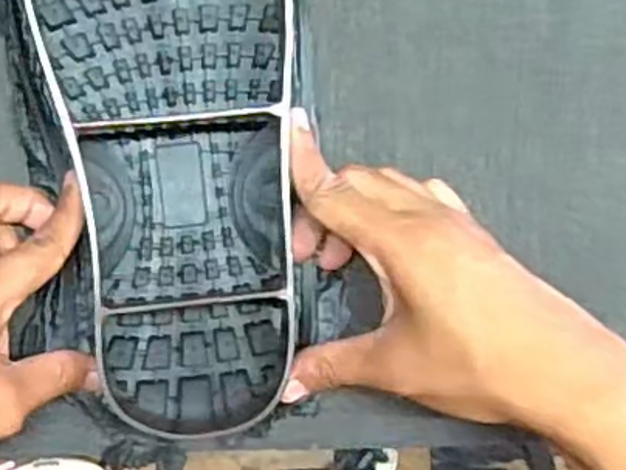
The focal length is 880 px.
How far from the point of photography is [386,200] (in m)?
0.401

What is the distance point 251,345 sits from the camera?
430 mm

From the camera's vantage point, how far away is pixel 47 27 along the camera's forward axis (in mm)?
405

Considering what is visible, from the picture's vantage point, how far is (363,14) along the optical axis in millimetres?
437

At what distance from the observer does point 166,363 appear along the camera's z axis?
0.423m

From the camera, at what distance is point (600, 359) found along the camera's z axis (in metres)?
0.371

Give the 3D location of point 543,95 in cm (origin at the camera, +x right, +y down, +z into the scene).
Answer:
(10.0, -6.4, 45.4)

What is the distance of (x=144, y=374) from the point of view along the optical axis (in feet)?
1.382

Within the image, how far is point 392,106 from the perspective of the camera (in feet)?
1.453

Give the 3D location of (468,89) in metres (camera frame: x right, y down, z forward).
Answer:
(0.067, -0.068, 0.447)

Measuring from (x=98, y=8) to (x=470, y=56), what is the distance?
0.176 m

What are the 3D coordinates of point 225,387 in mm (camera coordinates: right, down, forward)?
(-45, 74, 427)

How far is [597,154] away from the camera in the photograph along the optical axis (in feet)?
1.504
